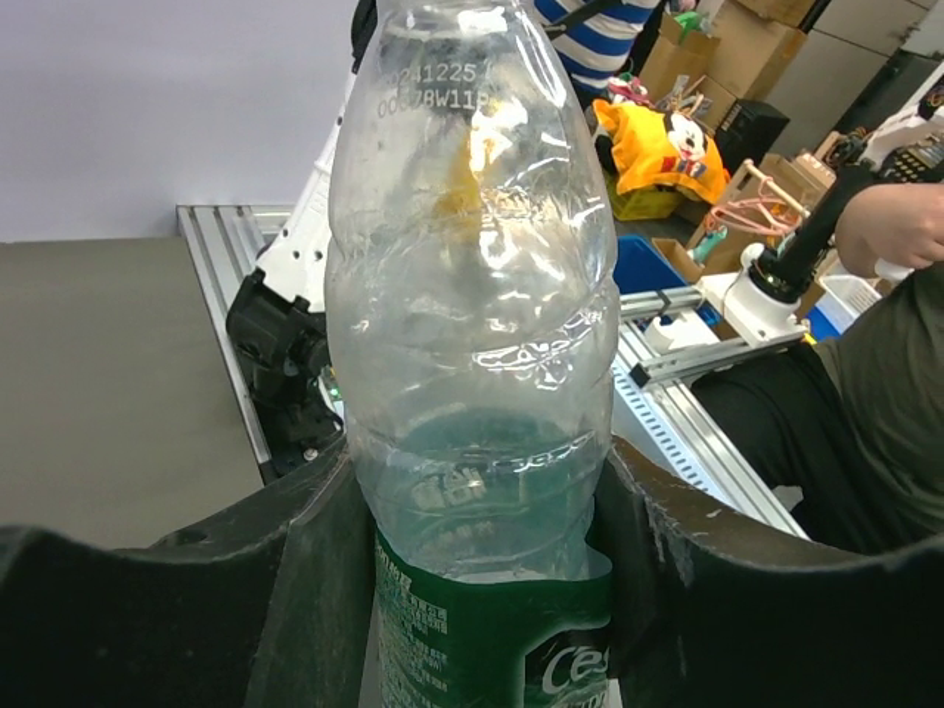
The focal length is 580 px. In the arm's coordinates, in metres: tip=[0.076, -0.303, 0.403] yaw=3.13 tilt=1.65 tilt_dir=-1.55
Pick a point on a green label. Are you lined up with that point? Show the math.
Green label: pixel (463, 645)
Where the gripper would land, going straight down: (483, 429)
Offset right in the picture ≈ -0.006 m
Offset up in the picture ≈ -0.057 m
Picture right, in the arm's axes = (cos(yaw), sin(yaw)) = (cos(3.13), sin(3.13)) = (-1.000, 0.012)
Picture up, in the arm's axes = (-sin(yaw), cos(yaw)) = (-0.012, -1.000)
Move = offset right × picture right + offset up × picture up = -0.006 × (-1.000, 0.012) + (-0.057) × (-0.012, -1.000) = (0.007, 0.057) m
Target = tip + move = (0.076, -0.303) + (0.007, 0.057) = (0.083, -0.246) m
Distance to move = √(0.007² + 0.057²) = 0.057 m
Lined up (within 0.02 m)? 0.057 ≥ 0.02, so no
